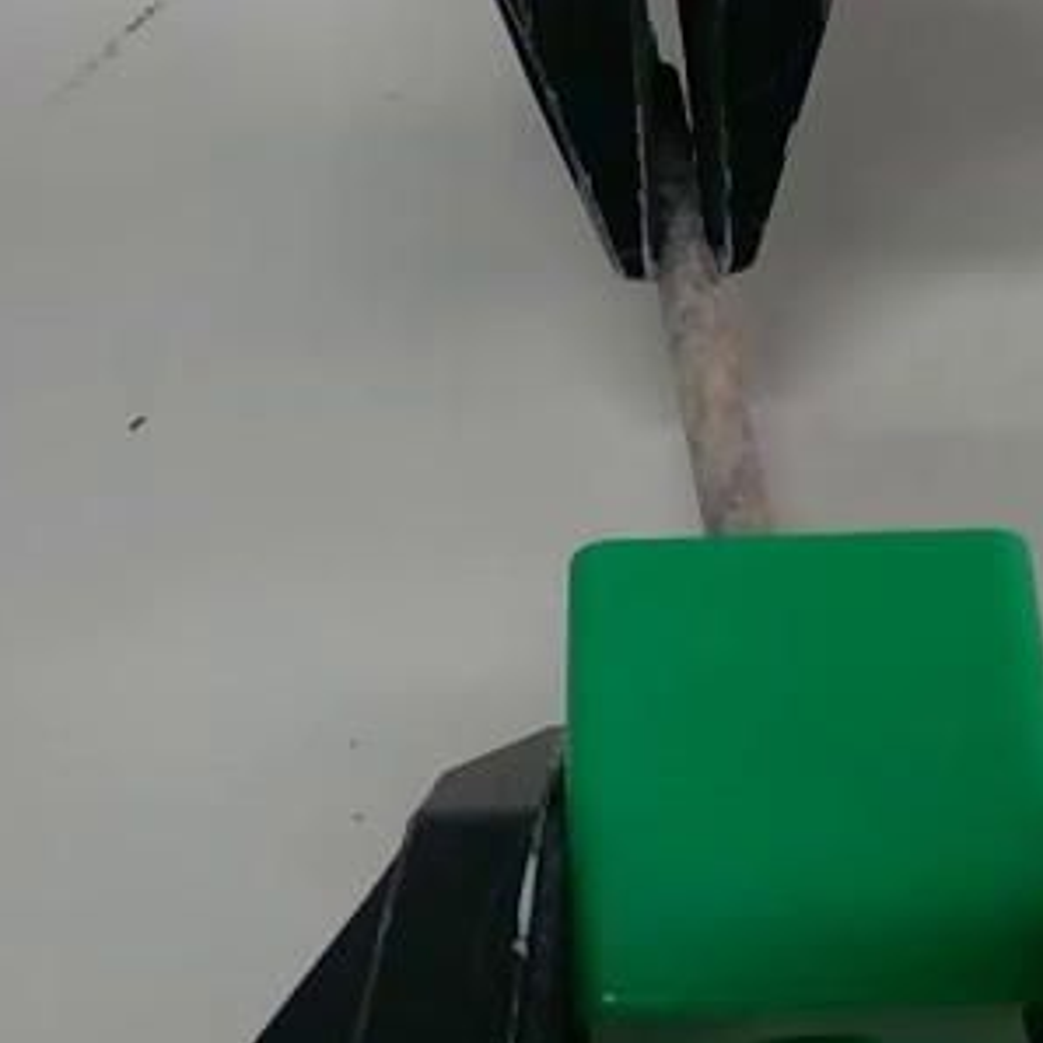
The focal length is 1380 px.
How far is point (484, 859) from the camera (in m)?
0.07
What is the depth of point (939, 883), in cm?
7.2
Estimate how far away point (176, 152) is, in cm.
13.7
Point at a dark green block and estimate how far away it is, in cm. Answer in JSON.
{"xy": [820, 789], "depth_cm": 7.5}
